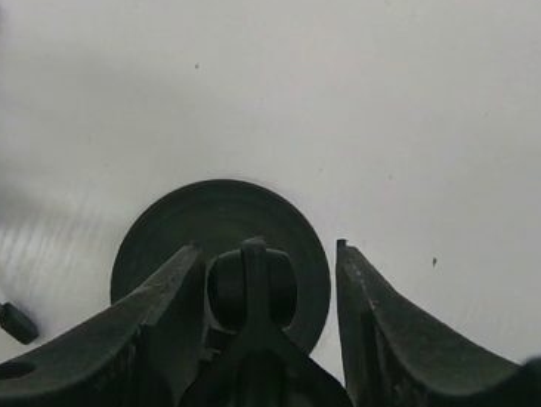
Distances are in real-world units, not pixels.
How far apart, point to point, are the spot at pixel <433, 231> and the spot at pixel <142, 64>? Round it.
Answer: About 19cm
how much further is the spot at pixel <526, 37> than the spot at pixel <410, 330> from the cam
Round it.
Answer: About 28cm
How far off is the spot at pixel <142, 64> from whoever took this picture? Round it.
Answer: About 33cm
